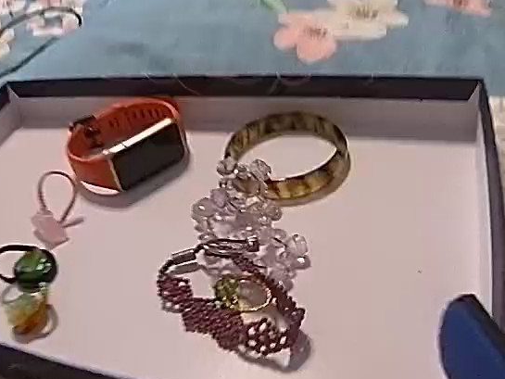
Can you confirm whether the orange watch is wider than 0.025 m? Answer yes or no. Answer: Yes
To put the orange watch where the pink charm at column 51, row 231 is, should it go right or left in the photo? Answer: left
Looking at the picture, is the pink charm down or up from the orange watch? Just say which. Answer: down
